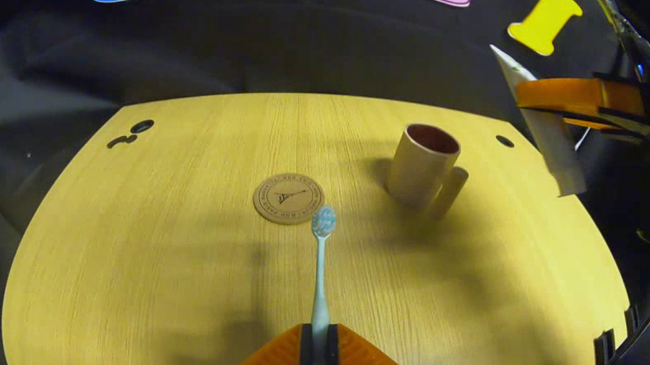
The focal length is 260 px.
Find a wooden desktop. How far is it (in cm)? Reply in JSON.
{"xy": [142, 257], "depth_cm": 24.7}
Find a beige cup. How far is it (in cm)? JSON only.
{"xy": [420, 166], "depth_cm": 29.7}
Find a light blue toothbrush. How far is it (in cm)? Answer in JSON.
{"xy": [320, 273], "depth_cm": 15.5}
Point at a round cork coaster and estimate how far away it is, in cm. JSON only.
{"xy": [289, 198], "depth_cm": 33.2}
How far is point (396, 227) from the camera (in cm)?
31.9
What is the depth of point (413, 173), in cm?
31.0
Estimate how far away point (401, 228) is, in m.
0.320
